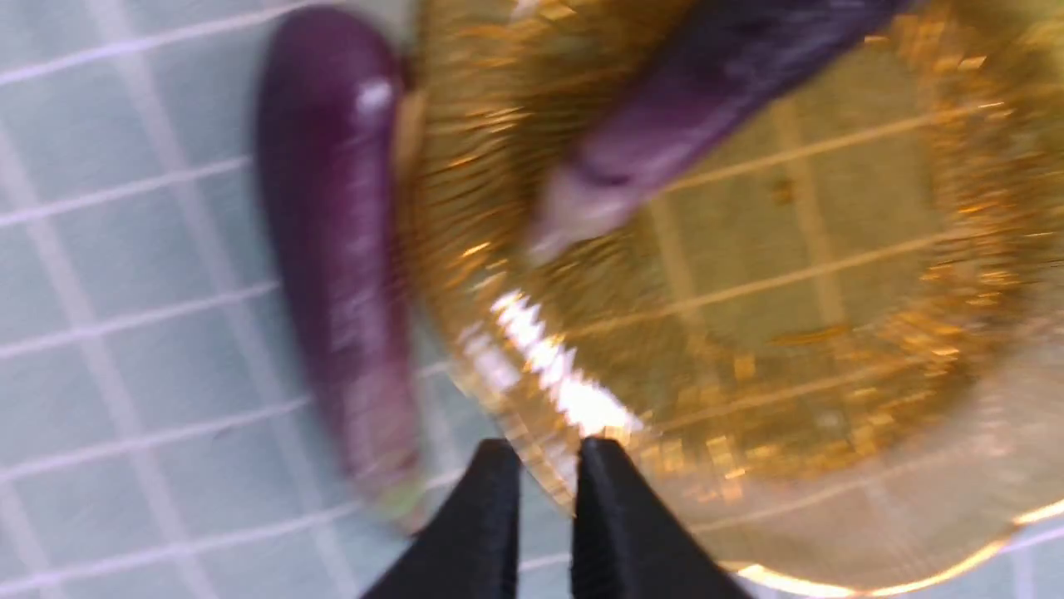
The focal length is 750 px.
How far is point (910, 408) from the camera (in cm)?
26.3
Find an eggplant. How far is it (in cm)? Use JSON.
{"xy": [748, 47], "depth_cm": 20.2}
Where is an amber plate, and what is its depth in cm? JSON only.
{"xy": [800, 335], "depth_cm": 25.6}
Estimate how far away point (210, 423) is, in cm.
24.8
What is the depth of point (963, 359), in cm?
26.1
